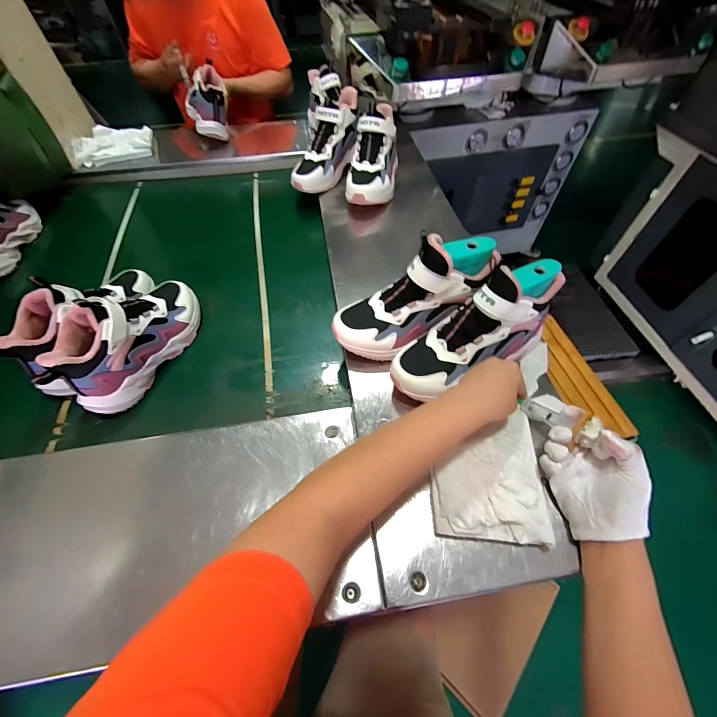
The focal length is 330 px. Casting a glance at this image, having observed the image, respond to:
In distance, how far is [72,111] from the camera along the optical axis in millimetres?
870

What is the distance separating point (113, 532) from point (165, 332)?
47.4cm

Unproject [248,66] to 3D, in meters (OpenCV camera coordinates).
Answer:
(-0.356, -0.946, 1.063)

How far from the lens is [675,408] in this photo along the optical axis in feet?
4.331

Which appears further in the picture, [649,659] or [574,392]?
[574,392]

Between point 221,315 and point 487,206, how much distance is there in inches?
53.30

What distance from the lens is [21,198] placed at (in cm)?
74.0

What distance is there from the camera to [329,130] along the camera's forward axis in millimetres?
740

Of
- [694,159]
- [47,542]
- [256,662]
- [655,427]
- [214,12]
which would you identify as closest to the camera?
[256,662]

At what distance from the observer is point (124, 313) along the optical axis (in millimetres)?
463

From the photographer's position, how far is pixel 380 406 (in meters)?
0.468

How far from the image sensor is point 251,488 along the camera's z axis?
0.415 metres

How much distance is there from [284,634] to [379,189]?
2.464 ft

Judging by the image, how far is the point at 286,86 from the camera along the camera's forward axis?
1110 millimetres

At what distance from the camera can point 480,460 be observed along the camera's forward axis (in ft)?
1.303

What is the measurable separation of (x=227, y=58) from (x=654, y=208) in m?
1.610

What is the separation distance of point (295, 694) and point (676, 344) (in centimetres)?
161.6

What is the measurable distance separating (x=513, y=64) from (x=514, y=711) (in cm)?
167.3

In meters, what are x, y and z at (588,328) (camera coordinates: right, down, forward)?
(1.038, -0.137, 1.478)

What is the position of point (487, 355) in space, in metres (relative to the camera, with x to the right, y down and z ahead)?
(0.172, -0.005, 0.439)

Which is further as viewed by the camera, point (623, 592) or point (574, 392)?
point (574, 392)

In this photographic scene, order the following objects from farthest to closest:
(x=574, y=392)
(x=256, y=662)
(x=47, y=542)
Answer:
(x=574, y=392) > (x=47, y=542) > (x=256, y=662)

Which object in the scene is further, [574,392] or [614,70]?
[614,70]
